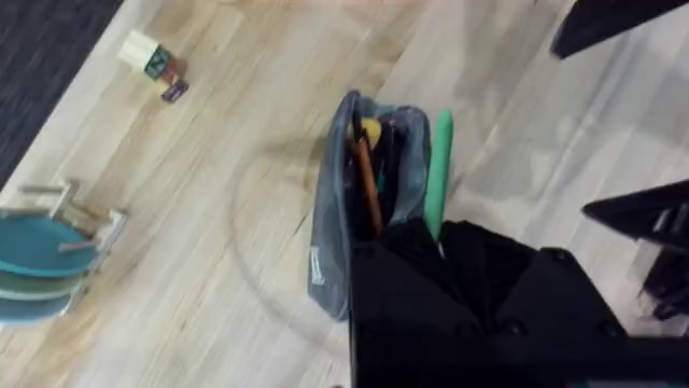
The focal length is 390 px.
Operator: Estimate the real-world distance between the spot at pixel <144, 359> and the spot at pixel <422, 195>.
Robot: 360 mm
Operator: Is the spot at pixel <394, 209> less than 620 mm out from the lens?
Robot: Yes
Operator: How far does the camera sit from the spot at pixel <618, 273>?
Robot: 459 mm
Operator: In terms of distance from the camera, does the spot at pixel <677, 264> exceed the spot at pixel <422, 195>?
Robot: Yes
